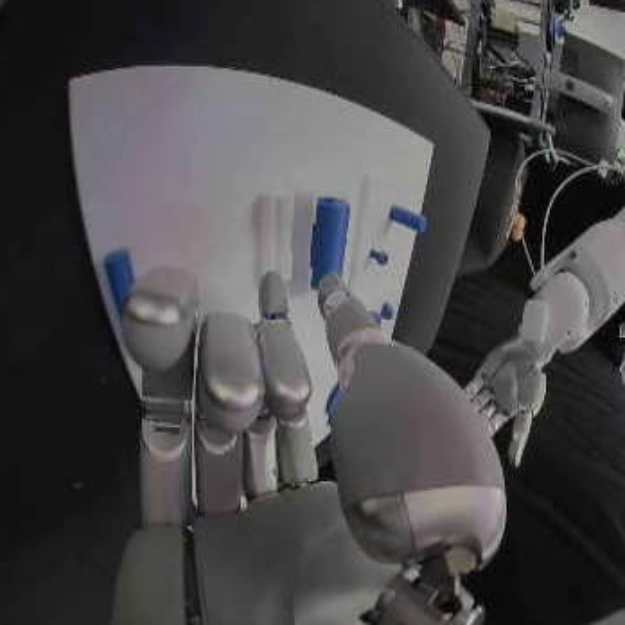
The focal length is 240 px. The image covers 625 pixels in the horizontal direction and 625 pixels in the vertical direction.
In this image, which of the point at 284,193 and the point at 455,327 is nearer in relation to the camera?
the point at 284,193

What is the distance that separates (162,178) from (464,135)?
50.4 centimetres

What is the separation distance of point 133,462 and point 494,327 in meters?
2.161

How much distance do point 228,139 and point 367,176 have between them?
0.143 m

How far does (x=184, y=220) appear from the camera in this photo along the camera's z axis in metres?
0.135

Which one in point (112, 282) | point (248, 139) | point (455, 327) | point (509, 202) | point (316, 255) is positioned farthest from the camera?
point (455, 327)

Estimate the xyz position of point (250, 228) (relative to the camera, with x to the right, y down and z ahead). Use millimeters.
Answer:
(-44, -49, 169)

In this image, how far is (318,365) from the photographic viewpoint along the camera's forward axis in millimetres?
286

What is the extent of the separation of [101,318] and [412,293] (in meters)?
0.458

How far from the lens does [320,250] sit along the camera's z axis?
0.616ft

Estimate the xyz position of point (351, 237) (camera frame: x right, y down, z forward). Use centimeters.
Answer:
(3.9, -6.1, 24.0)

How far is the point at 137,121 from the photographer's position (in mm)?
96

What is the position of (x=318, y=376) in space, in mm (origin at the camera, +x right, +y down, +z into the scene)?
(8, 63, 294)

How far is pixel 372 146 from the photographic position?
0.218 metres

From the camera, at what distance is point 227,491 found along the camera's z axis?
8.0cm

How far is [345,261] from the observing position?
0.246 meters

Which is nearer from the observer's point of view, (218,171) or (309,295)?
(218,171)

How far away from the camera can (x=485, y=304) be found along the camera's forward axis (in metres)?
1.846

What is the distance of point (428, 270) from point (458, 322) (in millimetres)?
1420

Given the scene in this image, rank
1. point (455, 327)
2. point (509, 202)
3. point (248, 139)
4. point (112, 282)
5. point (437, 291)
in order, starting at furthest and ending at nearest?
point (455, 327) > point (509, 202) > point (437, 291) > point (248, 139) > point (112, 282)

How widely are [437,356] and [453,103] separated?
1.230 meters

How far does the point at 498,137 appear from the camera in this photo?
3.304ft
